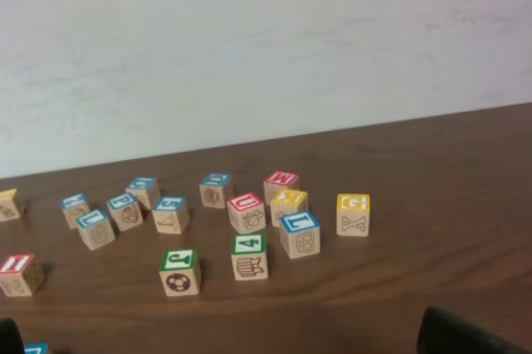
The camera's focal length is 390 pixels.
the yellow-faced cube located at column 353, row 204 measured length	4.1 centimeters.
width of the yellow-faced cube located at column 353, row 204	2.9 centimeters.
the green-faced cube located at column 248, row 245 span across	3.0 centimeters.
